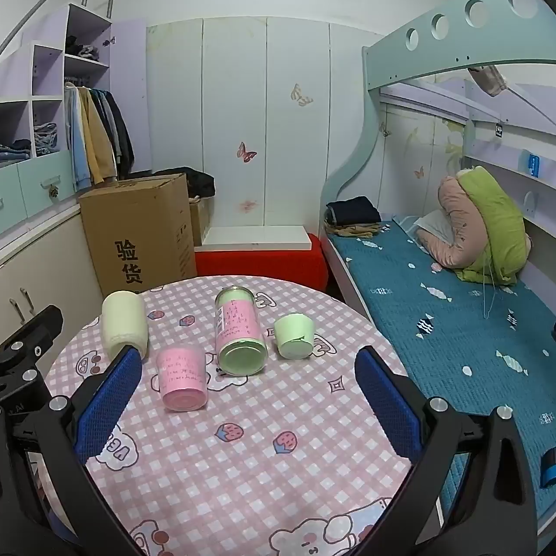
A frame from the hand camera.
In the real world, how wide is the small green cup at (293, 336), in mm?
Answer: 55 millimetres.
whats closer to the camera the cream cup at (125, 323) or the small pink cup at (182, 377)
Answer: The small pink cup.
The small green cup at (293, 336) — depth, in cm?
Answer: 35.2 centimetres.
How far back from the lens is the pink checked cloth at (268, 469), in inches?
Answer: 9.2 inches.
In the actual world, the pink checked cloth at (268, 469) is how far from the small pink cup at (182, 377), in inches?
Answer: 5.7 inches.
